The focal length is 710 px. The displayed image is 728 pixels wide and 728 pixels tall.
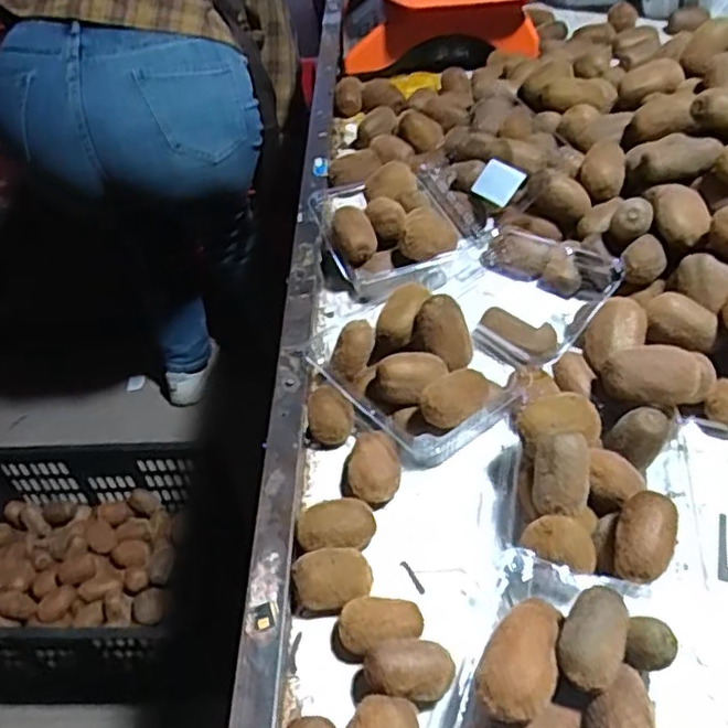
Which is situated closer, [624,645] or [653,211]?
[624,645]

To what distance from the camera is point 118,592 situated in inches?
46.98

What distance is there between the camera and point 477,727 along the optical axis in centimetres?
42.4

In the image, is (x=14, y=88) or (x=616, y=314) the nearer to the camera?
(x=616, y=314)

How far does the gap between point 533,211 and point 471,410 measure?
26.0 cm

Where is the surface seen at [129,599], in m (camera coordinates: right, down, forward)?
(-0.390, 0.392, 1.184)

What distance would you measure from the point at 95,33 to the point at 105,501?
2.622ft

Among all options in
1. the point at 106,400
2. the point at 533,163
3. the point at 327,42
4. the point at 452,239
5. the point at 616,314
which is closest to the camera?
the point at 616,314

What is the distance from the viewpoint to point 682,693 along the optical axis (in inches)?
17.96

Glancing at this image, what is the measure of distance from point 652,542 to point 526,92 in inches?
22.84

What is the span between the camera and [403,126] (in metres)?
0.89

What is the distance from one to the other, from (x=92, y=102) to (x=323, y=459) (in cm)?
68.1

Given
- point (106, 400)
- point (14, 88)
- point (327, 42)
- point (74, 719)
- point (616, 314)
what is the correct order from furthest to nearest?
1. point (106, 400)
2. point (74, 719)
3. point (327, 42)
4. point (14, 88)
5. point (616, 314)

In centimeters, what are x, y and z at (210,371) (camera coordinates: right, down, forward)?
(-37.7, 1.8, 174.3)

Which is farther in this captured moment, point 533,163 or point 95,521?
point 95,521

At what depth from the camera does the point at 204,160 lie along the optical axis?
1.04m

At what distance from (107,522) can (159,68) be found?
0.78 metres

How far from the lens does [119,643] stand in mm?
1056

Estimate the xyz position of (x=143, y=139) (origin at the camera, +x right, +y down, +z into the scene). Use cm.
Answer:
(-31.0, -31.6, 100.1)

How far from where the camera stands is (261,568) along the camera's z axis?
1.693 ft

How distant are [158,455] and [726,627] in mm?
971

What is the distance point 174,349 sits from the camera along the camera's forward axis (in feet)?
5.24

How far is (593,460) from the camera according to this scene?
1.690 ft
